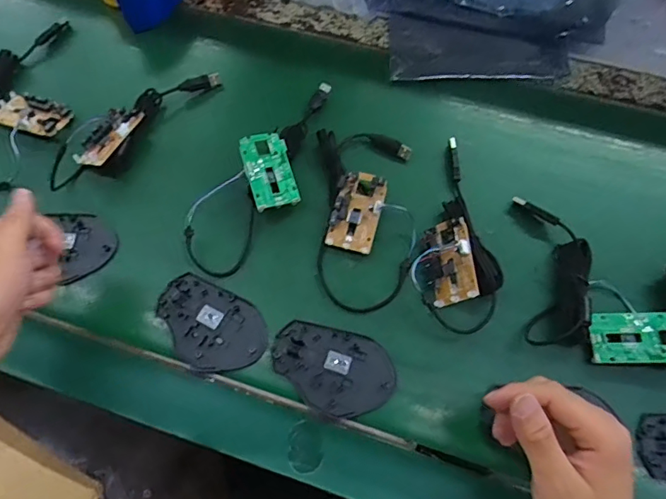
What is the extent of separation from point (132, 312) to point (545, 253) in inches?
15.57

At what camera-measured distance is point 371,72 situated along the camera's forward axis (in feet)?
1.93

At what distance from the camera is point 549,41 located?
59.4cm

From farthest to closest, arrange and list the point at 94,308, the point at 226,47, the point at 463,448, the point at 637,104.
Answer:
1. the point at 226,47
2. the point at 637,104
3. the point at 94,308
4. the point at 463,448

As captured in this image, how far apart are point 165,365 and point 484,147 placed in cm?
38.2

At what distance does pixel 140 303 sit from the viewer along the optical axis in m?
0.47

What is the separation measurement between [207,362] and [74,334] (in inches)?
4.96

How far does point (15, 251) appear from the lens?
1.192ft

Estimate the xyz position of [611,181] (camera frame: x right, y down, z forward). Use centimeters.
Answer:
(29.0, -7.1, 52.1)

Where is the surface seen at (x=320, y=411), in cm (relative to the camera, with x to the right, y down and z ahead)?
(-1.1, 13.9, 42.9)

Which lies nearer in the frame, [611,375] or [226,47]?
[611,375]

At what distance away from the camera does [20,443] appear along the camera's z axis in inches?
18.77

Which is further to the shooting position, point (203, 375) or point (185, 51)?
point (185, 51)

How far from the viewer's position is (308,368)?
1.452ft

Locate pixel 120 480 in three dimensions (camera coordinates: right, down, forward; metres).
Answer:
(-0.422, 0.458, 0.990)

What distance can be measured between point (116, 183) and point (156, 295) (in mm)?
140

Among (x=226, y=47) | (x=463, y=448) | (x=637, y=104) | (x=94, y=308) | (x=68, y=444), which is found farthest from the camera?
(x=68, y=444)

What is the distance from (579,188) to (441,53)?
22.9 centimetres

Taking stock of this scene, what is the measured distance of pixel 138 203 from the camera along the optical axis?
526 millimetres

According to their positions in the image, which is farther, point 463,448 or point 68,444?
point 68,444

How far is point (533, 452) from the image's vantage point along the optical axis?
0.31 meters

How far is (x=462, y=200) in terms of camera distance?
0.50m

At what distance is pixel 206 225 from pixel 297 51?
26.0cm
